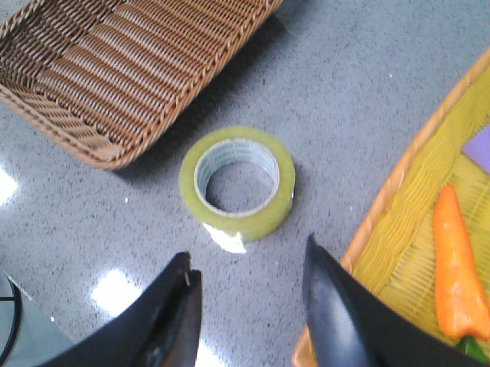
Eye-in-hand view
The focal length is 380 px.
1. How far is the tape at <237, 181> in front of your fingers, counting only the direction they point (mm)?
Projected onto the approach axis, the distance from the fingertips to the tape at <237, 181> comes to 282 mm.
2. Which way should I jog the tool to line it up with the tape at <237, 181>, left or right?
Horizontally, the tape at <237, 181> is offset from the gripper to the left.
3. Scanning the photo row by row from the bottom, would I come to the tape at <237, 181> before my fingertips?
No.
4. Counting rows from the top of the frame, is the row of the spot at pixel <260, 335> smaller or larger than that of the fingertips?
The row number is larger for the spot at pixel <260, 335>.
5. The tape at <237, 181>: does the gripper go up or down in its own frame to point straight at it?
For pointing at the tape at <237, 181>, the required vertical shift in the tool frame is down.
